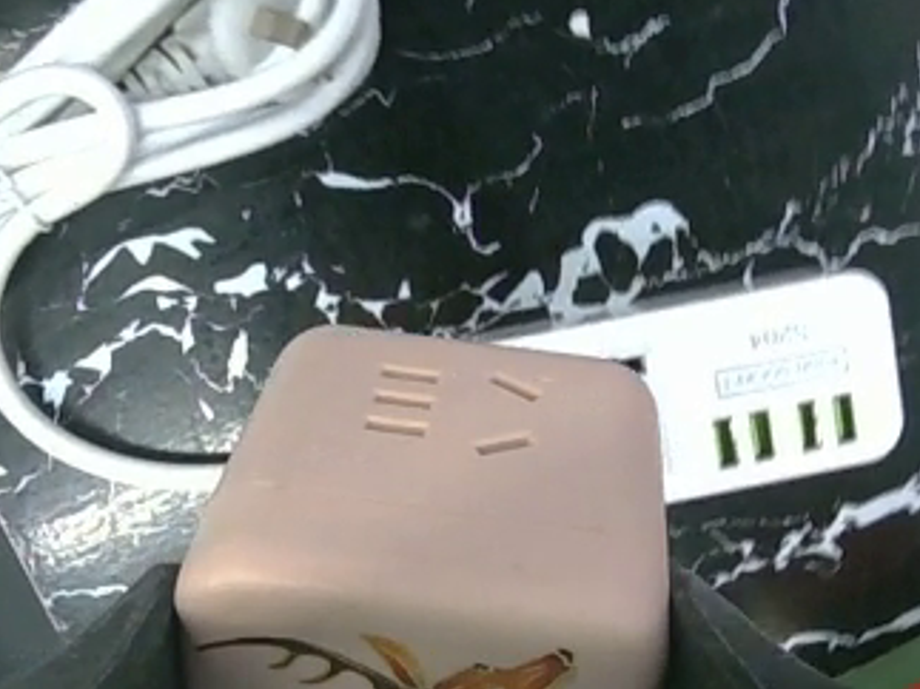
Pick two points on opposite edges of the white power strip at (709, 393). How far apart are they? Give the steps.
Real span: about 4.9 cm
Opposite edges: (692, 301), (728, 491)
Span in pixels = sqrt((728 - 692)^2 + (491 - 301)^2) = 193 px
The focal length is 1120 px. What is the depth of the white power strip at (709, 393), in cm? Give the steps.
Depth = focal length * real span / span in pixels = 1120 * 4.9 / 193 = 28.4 cm
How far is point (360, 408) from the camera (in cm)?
14.6
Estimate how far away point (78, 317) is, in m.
0.295
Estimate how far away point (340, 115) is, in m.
0.290
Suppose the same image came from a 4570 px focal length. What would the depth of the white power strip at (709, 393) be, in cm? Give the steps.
Depth = focal length * real span / span in pixels = 4570 * 4.9 / 193 = 116.0 cm
